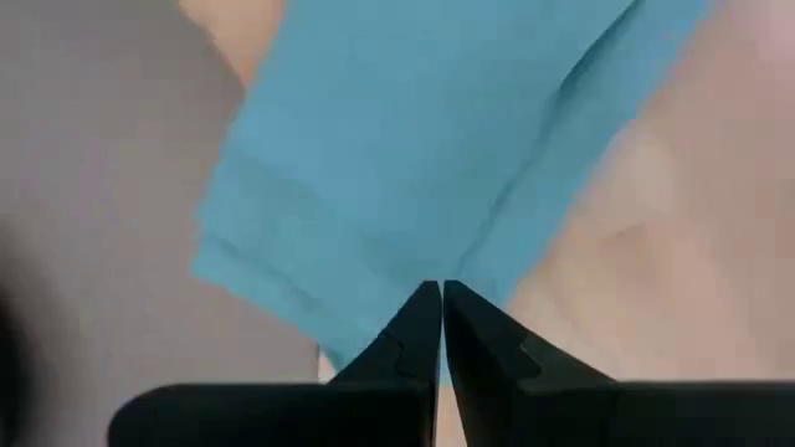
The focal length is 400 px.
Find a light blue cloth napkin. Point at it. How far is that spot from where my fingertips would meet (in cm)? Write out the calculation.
Where the fingertips would meet: at (437, 293), depth ≈ 10.9 cm
Light blue cloth napkin: at (435, 112), depth ≈ 15.3 cm
Ahead = object depth - fingertip depth = 15.3 - 10.9 = 4.4 cm
Right of the fingertips ≈ 0.3 cm
Down from the fingertips ≈ -6.1 cm
Total distance = sqrt(ahead^2 + right^2 + down^2) = sqrt(4.4^2 + 0.3^2 + (-6.1)^2) = 7.5 cm
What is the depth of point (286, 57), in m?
0.161
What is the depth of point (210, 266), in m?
0.187
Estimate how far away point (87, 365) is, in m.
0.218
